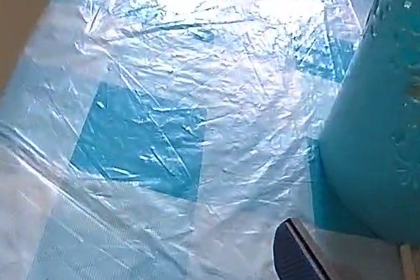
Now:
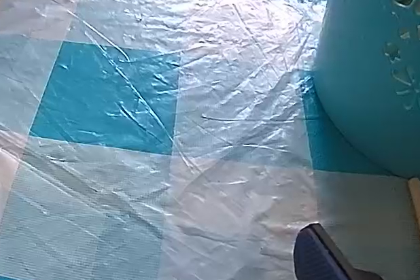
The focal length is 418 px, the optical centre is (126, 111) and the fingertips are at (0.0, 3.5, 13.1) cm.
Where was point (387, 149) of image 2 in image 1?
[378, 216]
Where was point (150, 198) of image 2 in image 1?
[177, 238]
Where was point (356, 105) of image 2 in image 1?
[357, 176]
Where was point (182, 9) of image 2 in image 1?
[209, 66]
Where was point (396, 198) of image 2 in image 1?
[382, 258]
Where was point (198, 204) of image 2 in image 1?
[217, 247]
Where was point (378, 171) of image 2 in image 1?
[370, 235]
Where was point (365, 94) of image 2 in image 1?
[367, 168]
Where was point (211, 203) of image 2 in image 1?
[228, 248]
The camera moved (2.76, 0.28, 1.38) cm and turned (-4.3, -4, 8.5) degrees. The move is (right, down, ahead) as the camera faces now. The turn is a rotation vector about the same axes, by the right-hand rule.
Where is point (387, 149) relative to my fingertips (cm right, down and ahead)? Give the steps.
Same point in image 1: (378, 216)
Lens distortion: too large to triangulate
Estimated depth ~ 14.0 cm
Right of the camera ~ 10.2 cm
Down from the camera ~ 1.5 cm
From the fingertips = (right, down, depth) - fingertips = (10.2, 1.5, 14.0) - (0.0, 3.5, 13.1) = (10.2, -2.0, 0.9) cm
Would closing now pinch that exact spot? no
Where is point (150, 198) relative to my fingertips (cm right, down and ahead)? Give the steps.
Same point in image 1: (177, 238)
Lens distortion: small
With the camera's turn undone = (177, 238) rotated by (4.3, 4, -8.5) degrees = (221, 195)
Disparity in x = 221 - 150 = 71 px
Pixels from centre = 221 - 126 = 95 px
Depth = (focal length * move right - pixels from centre * move ahead) / disparity = (418 * 2.76 - 95 * 1.38) / 71 = (1153.68 - 131.1) / 71 = 1022.58 / 71 = 14.4 cm
Right of the camera = (x - centre x) * depth / focal length = (150 - 126) * 14.4 / 418 = 0.8 cm
Down from the camera = (y - centre y) * depth / focal length = (198 - 111) * 14.4 / 418 = 3.0 cm
From the fingertips = (right, down, depth) - fingertips = (0.8, 3.0, 14.4) - (0.0, 3.5, 13.1) = (0.8, -0.5, 1.3) cm
Would closing now pinch that exact spot? maybe
